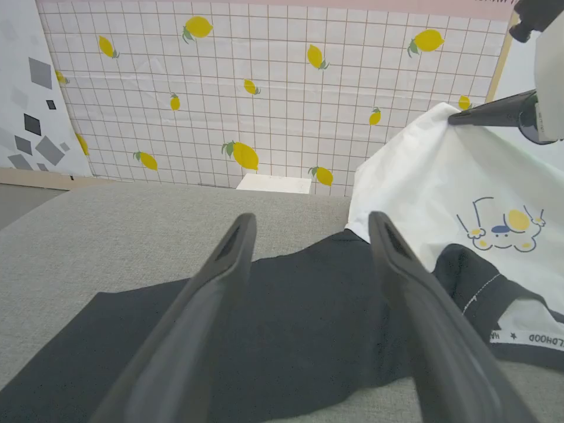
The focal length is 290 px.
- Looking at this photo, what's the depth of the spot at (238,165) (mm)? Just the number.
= 946
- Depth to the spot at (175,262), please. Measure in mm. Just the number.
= 289
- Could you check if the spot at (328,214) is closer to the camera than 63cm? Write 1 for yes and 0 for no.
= 1
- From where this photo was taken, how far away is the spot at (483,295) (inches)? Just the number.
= 7.8
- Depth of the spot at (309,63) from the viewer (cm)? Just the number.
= 74.2
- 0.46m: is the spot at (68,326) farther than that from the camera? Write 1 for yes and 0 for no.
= 0
